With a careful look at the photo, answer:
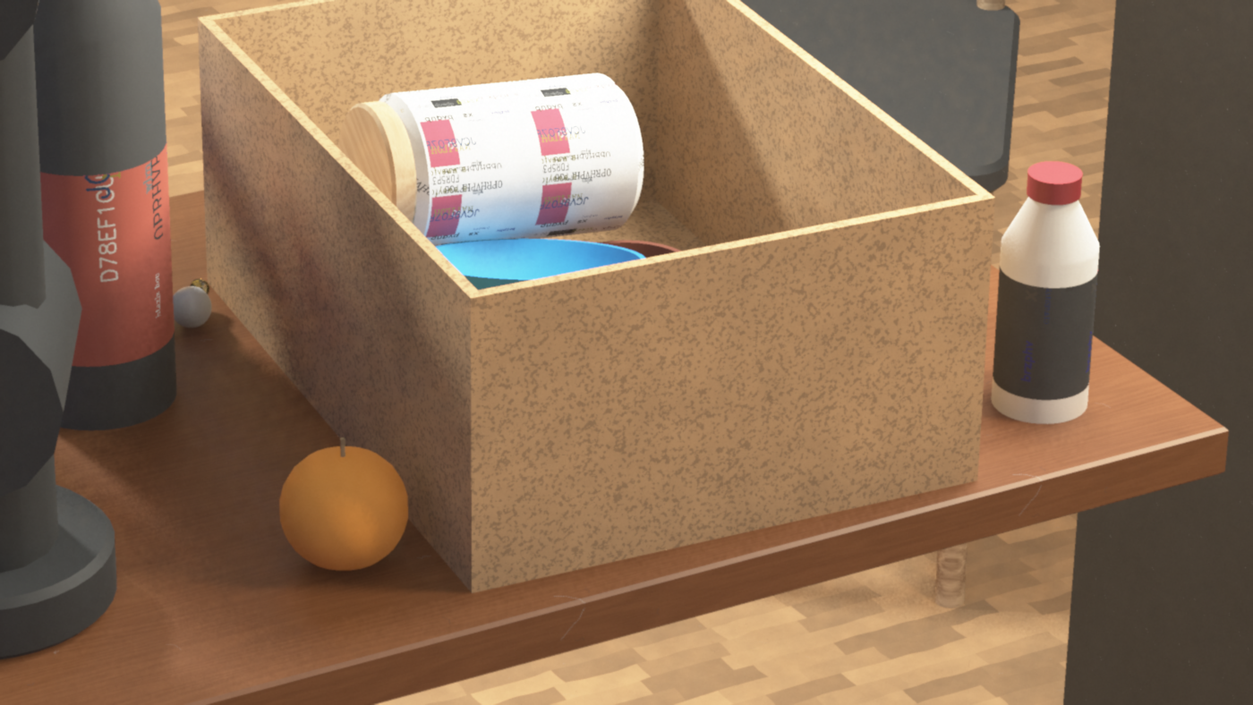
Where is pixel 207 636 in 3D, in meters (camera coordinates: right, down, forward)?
(-0.212, 0.144, 2.026)

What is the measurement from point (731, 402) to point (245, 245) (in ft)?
1.189

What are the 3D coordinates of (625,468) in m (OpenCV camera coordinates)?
(-0.001, 0.060, 2.077)

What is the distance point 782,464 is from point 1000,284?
7.59 inches

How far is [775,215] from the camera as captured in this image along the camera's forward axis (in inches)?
92.16

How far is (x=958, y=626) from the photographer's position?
12.412 feet

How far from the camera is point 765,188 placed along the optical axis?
92.38 inches

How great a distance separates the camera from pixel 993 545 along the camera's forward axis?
12.869 ft

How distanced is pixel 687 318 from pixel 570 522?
0.124 meters

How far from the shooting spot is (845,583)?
3852mm

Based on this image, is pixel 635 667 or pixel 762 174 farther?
pixel 635 667

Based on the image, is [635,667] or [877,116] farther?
[635,667]

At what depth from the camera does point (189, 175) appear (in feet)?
15.324

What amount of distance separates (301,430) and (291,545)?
128mm

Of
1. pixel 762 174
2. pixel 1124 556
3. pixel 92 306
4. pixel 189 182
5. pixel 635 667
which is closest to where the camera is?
pixel 92 306

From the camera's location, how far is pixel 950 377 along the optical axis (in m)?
2.145

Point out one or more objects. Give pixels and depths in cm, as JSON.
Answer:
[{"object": "bulb", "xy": [192, 304], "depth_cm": 232.1}, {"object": "jar", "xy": [503, 157], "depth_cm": 220.1}]

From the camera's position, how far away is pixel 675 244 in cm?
243.8
